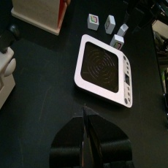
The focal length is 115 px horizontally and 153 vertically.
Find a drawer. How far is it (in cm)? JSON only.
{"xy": [39, 13], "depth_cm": 36.5}
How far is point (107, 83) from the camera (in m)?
0.348
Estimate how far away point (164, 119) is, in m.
0.410
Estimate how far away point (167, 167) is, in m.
0.348
